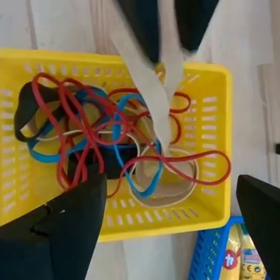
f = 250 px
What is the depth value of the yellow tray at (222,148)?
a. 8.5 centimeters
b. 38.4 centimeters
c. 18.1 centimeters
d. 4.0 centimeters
c.

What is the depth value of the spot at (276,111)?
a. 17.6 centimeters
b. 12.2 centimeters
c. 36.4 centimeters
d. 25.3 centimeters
d.

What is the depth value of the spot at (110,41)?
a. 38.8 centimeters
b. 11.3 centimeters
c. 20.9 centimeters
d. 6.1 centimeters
c.

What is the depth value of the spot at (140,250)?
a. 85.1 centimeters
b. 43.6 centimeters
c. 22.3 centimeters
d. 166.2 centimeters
c.

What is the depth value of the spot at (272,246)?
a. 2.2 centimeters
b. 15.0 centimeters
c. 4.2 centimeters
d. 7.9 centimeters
d.

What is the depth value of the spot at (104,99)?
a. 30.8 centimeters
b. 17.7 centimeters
b.

